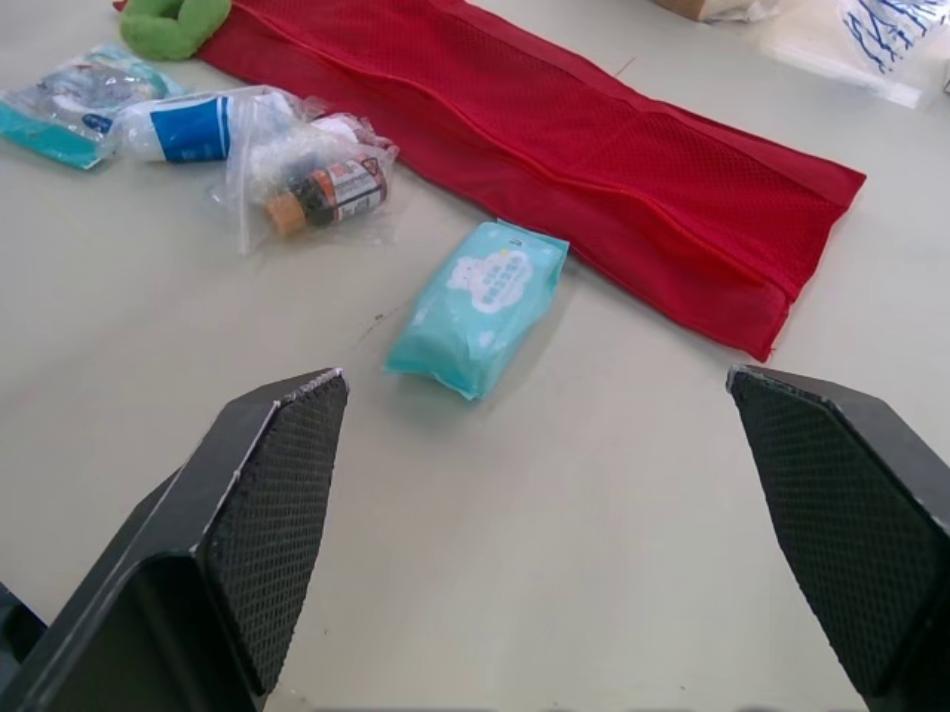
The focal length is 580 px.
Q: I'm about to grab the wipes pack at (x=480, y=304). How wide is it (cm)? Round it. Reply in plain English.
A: That'd be about 5 centimeters.
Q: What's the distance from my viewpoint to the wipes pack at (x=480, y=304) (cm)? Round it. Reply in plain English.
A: It's about 25 centimeters away.
